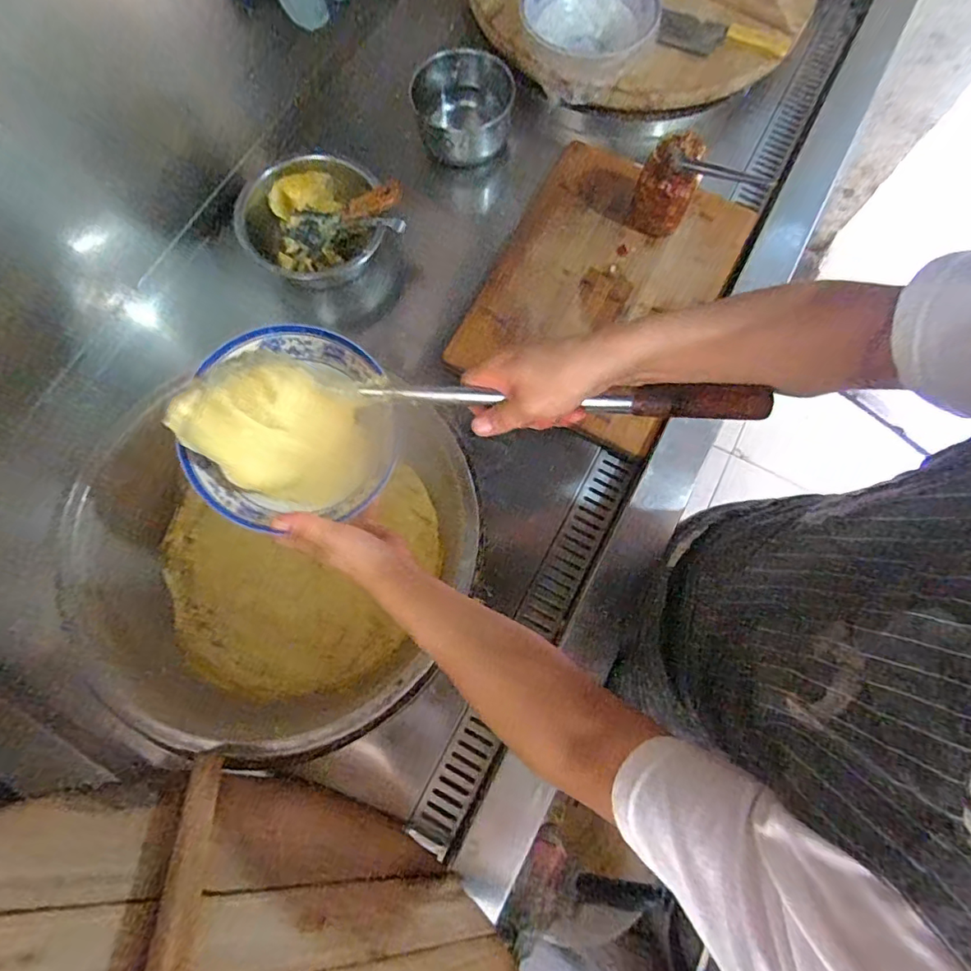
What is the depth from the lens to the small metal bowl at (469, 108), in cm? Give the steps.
Opposite edges: (462, 48), (462, 168)
Physical span across the line of sight ≈ 19.1 cm
Span in the image = 168 - 48 = 120 px
Focal length ≈ 530 px
Distance from the camera = focal length × physical span / span in the image = 530 × 19.1 / 120 = 84.4 cm
